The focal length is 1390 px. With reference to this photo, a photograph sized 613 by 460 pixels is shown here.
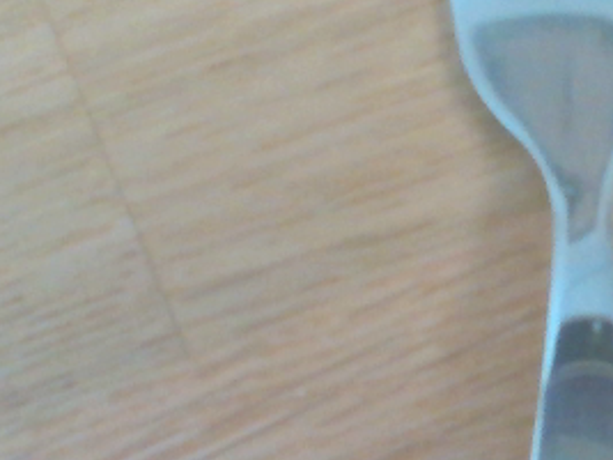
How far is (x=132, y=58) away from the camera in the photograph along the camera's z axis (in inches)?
5.85

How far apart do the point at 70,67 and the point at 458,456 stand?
58mm

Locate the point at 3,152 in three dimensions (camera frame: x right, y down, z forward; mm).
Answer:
(-32, -8, 149)

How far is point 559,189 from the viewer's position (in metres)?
0.141

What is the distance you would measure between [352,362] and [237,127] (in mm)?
28

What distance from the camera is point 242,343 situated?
0.147 meters

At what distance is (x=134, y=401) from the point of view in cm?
14.7

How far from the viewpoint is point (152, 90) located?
0.148 meters

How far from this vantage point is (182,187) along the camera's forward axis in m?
0.148

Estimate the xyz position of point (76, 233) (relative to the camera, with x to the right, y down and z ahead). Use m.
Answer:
(-0.024, 0.000, 0.148)

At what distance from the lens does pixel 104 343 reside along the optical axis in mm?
147

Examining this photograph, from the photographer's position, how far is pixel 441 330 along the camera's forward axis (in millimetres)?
146

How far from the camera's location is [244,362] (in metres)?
0.147

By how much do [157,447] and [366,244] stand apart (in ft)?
0.101

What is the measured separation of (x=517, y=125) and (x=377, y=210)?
0.017m

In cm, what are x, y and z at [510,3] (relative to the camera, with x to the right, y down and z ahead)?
(2.1, -2.3, 14.3)

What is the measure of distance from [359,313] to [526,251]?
0.73 inches
